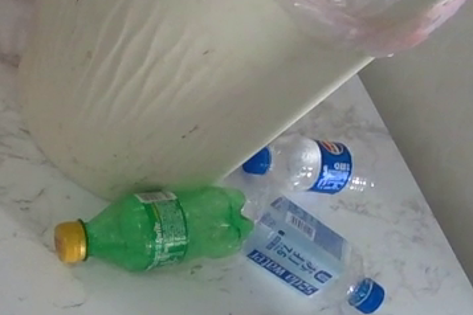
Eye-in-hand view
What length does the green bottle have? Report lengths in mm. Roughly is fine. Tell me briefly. It measures roughly 155 millimetres.
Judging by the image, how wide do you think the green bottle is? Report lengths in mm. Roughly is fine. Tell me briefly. It's about 56 millimetres across.
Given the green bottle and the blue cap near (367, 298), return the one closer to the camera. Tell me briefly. The green bottle is closer to the camera.
